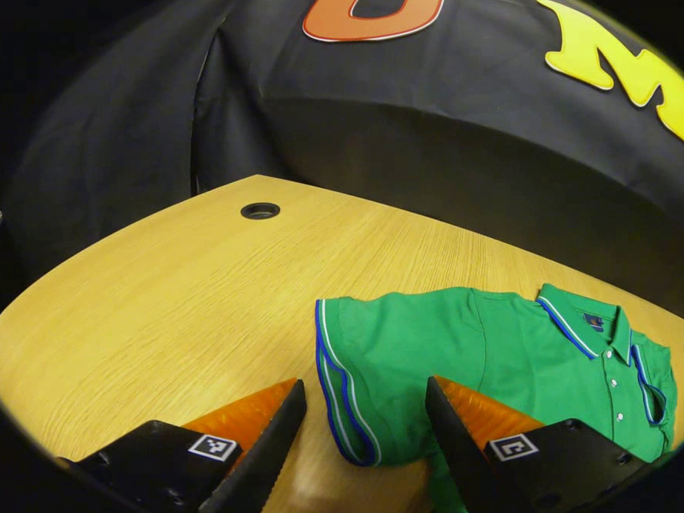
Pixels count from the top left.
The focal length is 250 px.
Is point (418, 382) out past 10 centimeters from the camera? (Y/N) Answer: Y
